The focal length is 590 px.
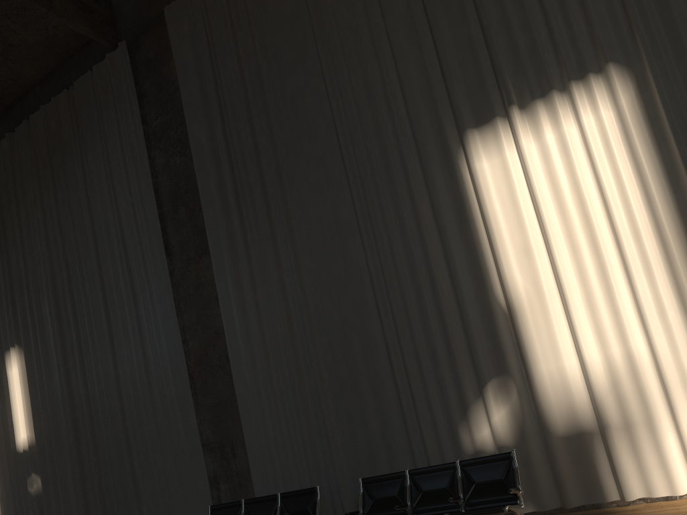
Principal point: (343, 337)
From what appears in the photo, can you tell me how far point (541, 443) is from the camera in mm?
6433

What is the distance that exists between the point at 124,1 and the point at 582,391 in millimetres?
10032

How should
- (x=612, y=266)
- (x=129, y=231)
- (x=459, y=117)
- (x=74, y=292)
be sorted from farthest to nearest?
1. (x=74, y=292)
2. (x=129, y=231)
3. (x=459, y=117)
4. (x=612, y=266)

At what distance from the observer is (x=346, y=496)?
299 inches

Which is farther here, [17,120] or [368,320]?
[17,120]

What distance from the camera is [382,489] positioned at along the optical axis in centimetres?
649

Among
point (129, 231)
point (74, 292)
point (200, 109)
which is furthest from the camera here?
point (74, 292)

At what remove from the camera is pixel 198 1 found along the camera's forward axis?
30.2 ft

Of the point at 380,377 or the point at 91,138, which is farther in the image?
the point at 91,138

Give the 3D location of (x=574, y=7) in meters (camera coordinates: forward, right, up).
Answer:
(6.33, 2.48, 3.55)

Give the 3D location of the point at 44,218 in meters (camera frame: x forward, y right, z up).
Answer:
(11.17, -5.66, 2.24)

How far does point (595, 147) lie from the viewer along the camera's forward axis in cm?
615

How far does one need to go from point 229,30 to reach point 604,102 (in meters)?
5.59

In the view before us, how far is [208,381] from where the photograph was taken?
9.13m

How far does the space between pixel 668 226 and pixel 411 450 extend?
3693 millimetres

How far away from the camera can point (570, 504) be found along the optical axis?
6.15 meters

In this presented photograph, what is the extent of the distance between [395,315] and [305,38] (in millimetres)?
4126

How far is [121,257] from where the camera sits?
394 inches

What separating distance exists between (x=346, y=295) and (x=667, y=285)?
12.0 ft

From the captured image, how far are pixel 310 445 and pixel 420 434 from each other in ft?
5.19

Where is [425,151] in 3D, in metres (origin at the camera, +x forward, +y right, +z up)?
(7.13, 0.99, 2.24)

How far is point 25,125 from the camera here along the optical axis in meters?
11.6
